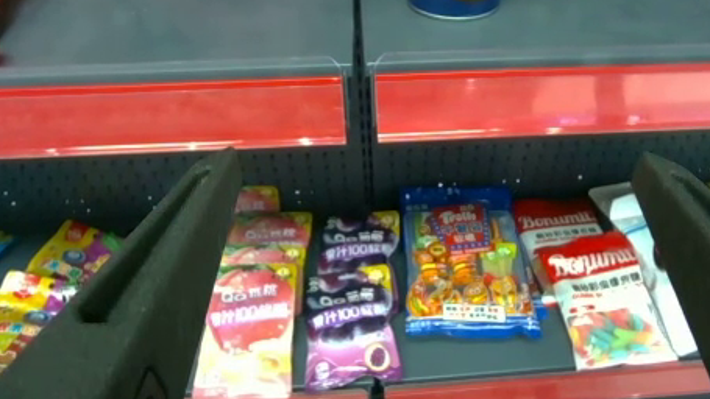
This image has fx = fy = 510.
Query: What is the true 3D distance from pixel [92, 111] to pixel [395, 326], in inches? Leave out the unit.
Result: 16.9
Query: Estimate how far from the lens pixel [92, 111] is. Measure in inches. Leave out the unit.
Result: 12.2
Query: camera to pixel [72, 181] distance pls
Measure in inches. Leave out the unit.
Result: 31.9
Query: Pixel [492, 86] is how far from pixel [72, 181], in inches? Leave out the unit.
Result: 28.7
